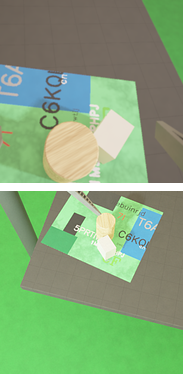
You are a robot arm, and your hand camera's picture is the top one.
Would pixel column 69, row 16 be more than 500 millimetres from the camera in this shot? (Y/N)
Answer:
N
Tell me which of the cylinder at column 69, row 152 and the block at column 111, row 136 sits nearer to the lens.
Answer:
the cylinder
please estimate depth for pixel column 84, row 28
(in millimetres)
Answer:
354 millimetres
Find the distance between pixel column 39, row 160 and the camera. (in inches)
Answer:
9.4 inches
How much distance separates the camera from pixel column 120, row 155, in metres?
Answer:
0.267 metres
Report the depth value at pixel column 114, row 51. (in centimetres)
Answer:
34.5 centimetres
